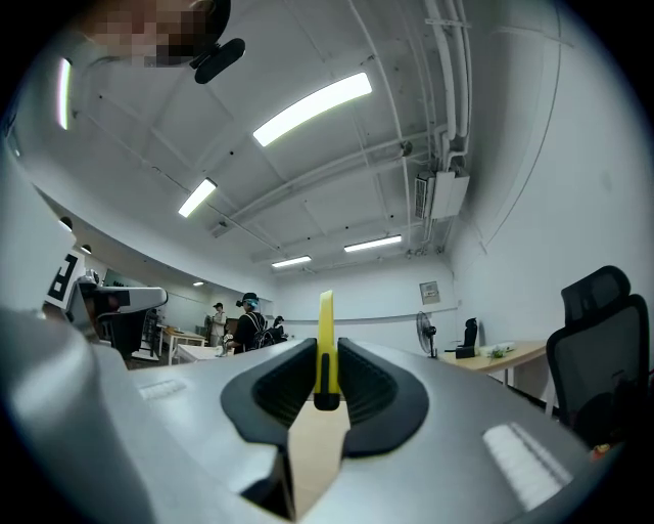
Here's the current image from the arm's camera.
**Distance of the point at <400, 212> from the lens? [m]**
3.133 meters.

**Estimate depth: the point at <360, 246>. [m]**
3.274 meters.

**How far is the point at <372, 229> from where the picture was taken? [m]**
3.715 meters.

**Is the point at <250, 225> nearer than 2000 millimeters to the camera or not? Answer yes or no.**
No.

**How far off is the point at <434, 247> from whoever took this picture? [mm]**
3932 millimeters.

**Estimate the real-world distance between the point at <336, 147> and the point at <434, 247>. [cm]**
374.1 centimeters.

